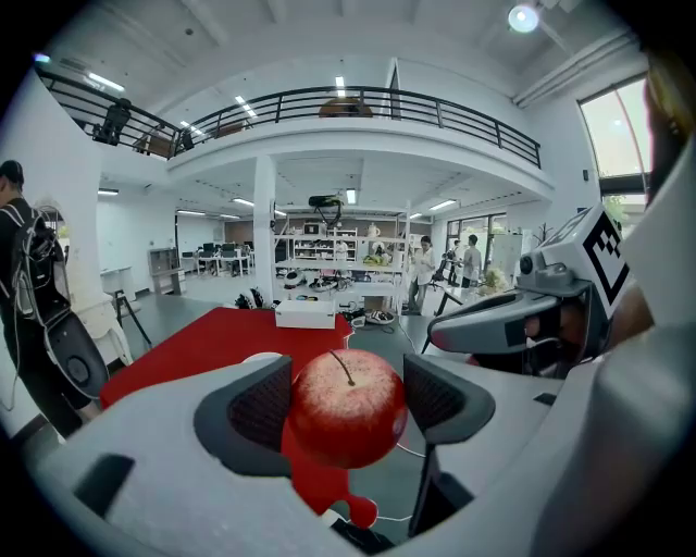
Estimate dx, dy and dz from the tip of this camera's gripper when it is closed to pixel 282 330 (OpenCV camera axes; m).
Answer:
(-0.276, 0.166, 0.518)

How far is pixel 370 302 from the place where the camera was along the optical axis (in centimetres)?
282.0

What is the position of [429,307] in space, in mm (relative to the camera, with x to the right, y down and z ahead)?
(1798, 684, 3390)

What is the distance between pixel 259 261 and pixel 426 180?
12.662 ft

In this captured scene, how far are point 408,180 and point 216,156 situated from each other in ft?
12.743

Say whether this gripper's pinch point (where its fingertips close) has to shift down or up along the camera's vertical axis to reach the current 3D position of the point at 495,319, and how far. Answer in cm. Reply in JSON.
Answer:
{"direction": "up", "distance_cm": 2.1}

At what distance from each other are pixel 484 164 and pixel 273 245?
3570 mm

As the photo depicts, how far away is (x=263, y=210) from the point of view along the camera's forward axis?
2123 mm

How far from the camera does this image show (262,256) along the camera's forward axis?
2.269m

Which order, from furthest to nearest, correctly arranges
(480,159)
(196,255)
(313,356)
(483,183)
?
(196,255) → (483,183) → (480,159) → (313,356)

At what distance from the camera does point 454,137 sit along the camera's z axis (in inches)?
67.36

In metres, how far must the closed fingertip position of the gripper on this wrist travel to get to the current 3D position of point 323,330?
0.574

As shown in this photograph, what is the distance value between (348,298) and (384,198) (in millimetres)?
4068

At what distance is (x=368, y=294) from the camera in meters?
2.434

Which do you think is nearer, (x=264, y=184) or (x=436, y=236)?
(x=264, y=184)

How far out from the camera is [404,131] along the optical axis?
173.1cm

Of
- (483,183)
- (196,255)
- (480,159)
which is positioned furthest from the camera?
(196,255)

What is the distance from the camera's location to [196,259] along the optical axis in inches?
201.52

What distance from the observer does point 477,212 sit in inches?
177.34

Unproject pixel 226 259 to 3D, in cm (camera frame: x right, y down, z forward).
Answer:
(-444.3, -62.8, 522.0)

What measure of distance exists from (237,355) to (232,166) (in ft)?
10.479

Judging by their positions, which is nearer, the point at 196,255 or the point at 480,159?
the point at 480,159

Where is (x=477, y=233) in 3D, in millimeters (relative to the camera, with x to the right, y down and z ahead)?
(4480, -1491, 4698)

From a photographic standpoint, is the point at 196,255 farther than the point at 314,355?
Yes

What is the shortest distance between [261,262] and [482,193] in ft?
17.599

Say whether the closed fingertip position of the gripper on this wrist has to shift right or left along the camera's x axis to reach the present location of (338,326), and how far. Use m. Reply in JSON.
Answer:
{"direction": "left", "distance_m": 0.047}

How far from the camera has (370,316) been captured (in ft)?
6.999
